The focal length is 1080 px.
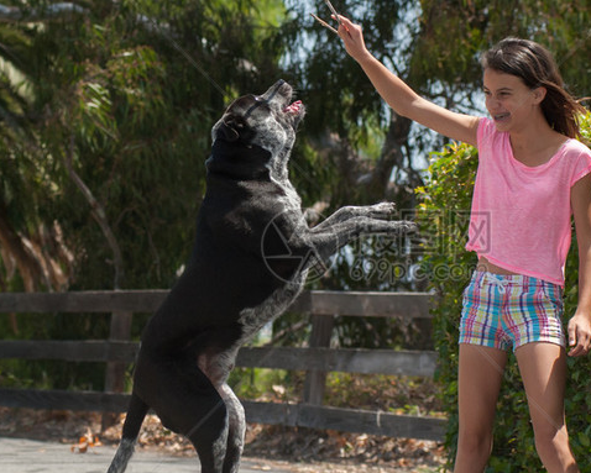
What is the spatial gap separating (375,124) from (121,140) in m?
3.32

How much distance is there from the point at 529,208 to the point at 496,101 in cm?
42

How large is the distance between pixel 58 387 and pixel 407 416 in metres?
6.64

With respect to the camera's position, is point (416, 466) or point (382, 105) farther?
point (382, 105)

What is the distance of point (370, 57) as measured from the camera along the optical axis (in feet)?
13.4

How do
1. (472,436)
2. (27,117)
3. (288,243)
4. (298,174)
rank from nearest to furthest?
(288,243) < (472,436) < (298,174) < (27,117)

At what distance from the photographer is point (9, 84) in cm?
1816

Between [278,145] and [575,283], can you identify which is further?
[575,283]

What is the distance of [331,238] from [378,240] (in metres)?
0.97

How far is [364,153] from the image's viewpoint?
51.3 ft

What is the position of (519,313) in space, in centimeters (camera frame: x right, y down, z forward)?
(84, 29, 400)

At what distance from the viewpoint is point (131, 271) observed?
40.2ft

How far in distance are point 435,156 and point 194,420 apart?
3.55 m

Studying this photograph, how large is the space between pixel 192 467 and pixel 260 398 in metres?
2.39

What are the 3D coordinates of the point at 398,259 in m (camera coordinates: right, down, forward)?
(0.63, 0.14, 6.64)

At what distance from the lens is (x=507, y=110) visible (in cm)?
405

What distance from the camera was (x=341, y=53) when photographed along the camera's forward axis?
13.3 m

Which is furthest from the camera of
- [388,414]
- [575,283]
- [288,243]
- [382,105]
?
[382,105]

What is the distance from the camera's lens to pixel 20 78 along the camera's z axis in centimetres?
1780

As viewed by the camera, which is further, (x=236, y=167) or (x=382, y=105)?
(x=382, y=105)

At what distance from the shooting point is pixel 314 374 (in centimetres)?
924

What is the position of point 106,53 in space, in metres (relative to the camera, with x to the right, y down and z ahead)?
(-2.13, -2.07, 12.50)

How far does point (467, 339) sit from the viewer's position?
4.15m
